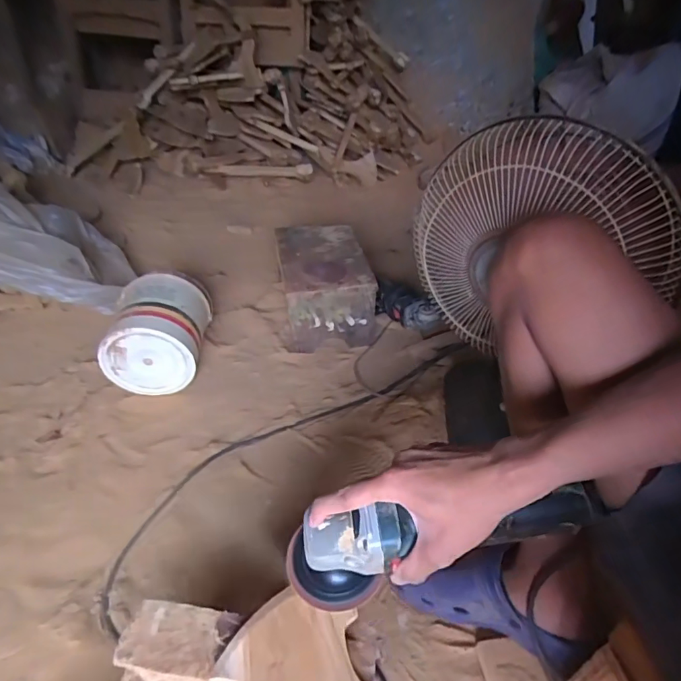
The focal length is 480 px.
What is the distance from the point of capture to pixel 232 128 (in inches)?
64.29

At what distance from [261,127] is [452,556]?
1.629 m

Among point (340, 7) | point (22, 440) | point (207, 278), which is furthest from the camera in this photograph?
point (340, 7)

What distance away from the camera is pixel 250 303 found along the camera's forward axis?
4.026ft

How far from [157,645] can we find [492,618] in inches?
15.00

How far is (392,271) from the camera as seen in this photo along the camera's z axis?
1.389 m

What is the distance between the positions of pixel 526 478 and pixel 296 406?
632 millimetres

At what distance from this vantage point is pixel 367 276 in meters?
1.034

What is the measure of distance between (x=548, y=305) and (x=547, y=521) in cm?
19.9

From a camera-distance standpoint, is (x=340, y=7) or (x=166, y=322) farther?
(x=340, y=7)

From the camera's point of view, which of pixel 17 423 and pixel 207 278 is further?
pixel 207 278

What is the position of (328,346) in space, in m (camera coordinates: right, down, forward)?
(-0.029, 0.015, 1.095)

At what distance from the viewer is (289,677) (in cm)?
40.7

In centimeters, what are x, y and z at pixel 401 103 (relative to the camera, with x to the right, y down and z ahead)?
(25.7, -99.8, 200.5)

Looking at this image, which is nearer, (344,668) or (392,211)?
(344,668)

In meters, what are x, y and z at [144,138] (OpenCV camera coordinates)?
(-0.681, -0.700, 1.650)

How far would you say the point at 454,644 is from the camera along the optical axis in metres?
0.599

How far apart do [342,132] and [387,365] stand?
123.8 cm

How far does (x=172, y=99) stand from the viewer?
156.3 cm

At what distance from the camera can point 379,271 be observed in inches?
54.93

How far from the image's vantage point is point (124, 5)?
149.5 centimetres

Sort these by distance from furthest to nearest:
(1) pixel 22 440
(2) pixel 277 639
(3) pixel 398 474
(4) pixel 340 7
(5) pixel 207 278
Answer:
(4) pixel 340 7 → (5) pixel 207 278 → (1) pixel 22 440 → (2) pixel 277 639 → (3) pixel 398 474

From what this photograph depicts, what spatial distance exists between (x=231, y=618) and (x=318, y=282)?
67.8cm
